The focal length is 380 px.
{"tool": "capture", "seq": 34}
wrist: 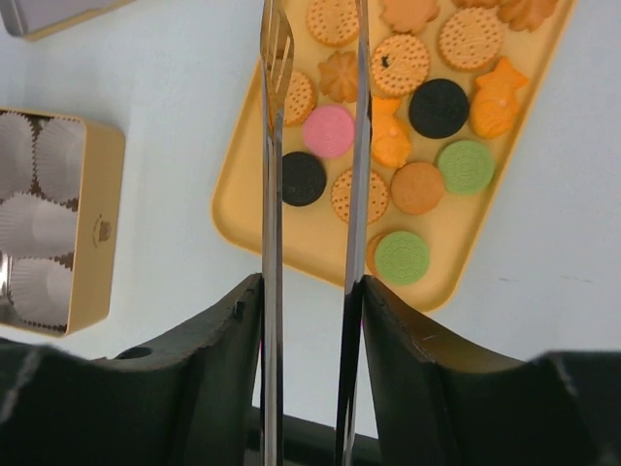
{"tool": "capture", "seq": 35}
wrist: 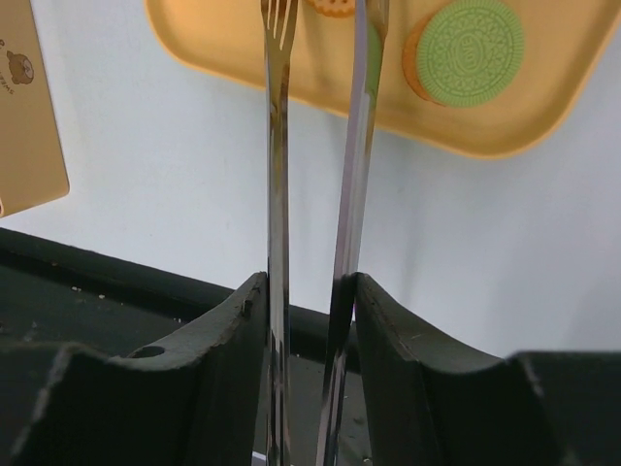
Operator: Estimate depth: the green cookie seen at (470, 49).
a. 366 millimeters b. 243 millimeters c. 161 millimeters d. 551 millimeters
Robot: c. 161 millimeters
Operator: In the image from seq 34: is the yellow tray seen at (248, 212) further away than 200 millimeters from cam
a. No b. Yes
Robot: b. Yes
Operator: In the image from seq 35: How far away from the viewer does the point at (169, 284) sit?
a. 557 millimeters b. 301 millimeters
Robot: b. 301 millimeters
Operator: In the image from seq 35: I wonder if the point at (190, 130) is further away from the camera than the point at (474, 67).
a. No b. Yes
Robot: b. Yes
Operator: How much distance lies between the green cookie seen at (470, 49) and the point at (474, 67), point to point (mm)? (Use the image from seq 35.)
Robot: 7 millimeters
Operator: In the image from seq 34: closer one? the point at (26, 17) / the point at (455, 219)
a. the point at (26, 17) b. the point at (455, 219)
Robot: b. the point at (455, 219)
